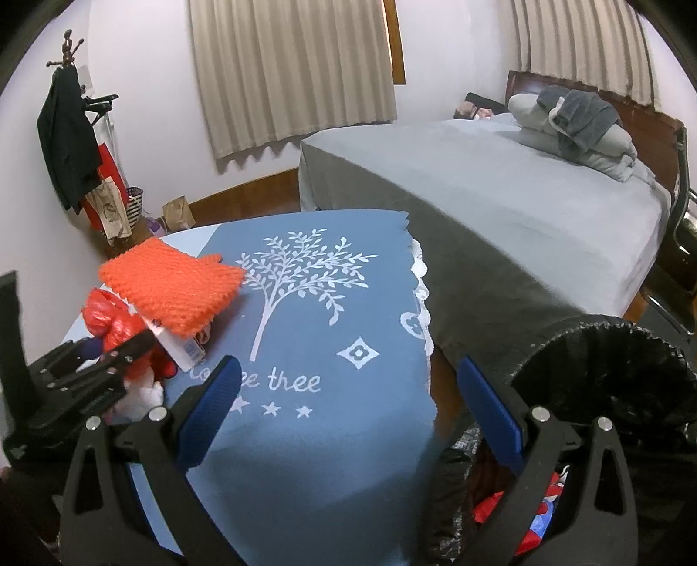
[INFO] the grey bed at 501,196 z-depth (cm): 52.2
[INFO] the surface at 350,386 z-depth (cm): 19.4
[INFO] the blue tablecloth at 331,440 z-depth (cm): 16.3
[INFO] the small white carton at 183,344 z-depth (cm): 20.5
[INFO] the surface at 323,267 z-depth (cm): 31.5
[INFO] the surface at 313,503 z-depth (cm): 12.8
